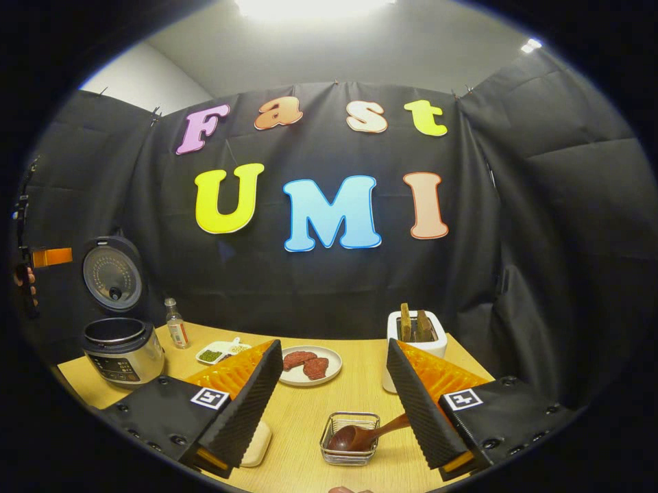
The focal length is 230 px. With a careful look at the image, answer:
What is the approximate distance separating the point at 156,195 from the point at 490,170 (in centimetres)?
154.2

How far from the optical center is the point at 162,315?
713 millimetres

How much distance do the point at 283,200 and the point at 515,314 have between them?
1.011 m

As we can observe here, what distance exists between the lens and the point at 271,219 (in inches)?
31.12

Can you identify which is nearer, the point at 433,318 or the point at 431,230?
the point at 433,318

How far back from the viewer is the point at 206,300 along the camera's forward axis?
0.789 m

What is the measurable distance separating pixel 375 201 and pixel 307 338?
65.6cm

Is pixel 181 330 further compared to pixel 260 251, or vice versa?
pixel 260 251

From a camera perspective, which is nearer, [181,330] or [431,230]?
[181,330]

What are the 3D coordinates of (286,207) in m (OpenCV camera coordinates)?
(-0.158, -0.167, 0.792)

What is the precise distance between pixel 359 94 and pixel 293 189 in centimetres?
67.0

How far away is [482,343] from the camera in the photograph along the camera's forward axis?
67.0cm

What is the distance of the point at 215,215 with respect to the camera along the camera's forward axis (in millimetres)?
780

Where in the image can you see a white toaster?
(416, 346)

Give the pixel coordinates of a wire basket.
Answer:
(350, 440)

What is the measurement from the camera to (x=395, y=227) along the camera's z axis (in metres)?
0.784

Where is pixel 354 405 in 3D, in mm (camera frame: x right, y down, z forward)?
(49, 385, 348)

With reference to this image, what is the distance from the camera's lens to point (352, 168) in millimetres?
800

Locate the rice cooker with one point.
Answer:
[120,342]

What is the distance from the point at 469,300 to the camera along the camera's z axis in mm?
743
